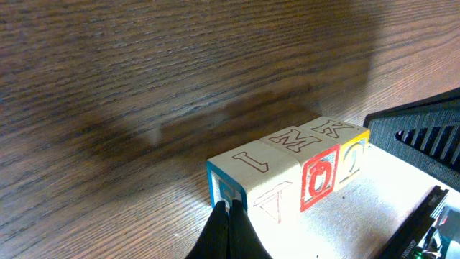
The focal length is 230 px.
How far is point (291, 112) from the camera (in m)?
0.13
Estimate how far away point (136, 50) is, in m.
0.08
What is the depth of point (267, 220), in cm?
9.8
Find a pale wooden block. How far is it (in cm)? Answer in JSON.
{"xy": [302, 144], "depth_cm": 12.0}
